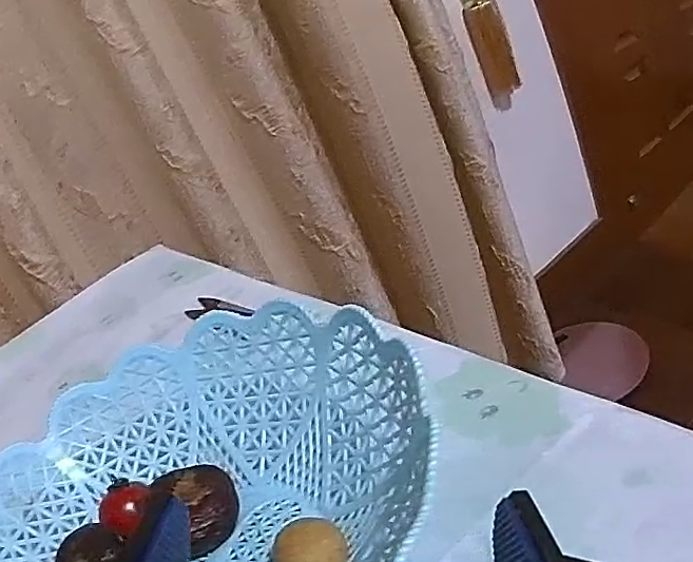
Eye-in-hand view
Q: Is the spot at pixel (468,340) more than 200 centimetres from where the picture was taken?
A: no
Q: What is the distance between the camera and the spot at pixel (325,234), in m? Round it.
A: Roughly 0.93 metres from the viewpoint.
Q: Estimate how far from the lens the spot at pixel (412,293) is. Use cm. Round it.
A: It's roughly 103 centimetres from the lens.
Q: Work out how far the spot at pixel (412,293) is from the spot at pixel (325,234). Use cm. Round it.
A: I'd say 19 centimetres.
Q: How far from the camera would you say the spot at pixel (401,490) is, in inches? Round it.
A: I'd say 8 inches.
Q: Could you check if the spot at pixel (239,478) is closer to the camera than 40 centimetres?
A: yes
